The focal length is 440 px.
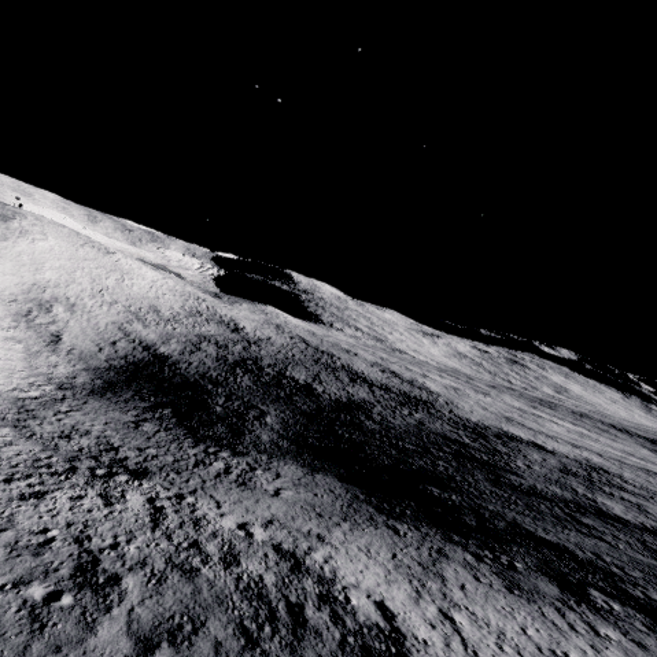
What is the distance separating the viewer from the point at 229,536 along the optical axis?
20.3 meters

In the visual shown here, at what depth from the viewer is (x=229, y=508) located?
80.9ft

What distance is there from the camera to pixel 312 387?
71.2m

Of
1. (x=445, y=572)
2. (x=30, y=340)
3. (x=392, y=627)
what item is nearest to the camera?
(x=392, y=627)

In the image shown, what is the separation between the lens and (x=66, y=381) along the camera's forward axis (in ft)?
163

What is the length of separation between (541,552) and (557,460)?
35426 mm

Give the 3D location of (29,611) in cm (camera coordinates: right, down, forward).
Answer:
(-798, 754, 1114)

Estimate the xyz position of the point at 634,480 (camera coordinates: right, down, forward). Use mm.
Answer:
(38341, 19348, 57861)

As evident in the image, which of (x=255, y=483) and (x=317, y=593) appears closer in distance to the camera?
(x=317, y=593)

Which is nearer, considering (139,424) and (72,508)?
(72,508)

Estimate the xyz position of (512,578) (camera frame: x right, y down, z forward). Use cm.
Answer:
(947, 1304, 2341)

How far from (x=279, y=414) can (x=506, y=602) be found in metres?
36.6

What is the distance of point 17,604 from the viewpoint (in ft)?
36.9

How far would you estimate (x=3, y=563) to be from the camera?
42.2 feet

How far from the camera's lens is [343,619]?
15.5 metres

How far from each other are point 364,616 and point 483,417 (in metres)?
70.7

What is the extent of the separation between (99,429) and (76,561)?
78.6ft

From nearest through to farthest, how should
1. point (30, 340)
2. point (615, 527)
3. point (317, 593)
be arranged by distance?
point (317, 593), point (615, 527), point (30, 340)

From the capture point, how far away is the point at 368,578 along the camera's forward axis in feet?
64.2

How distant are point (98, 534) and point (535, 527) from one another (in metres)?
29.2

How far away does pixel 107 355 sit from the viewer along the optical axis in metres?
61.6

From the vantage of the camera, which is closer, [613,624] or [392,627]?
[392,627]

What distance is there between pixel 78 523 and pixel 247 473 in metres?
16.8
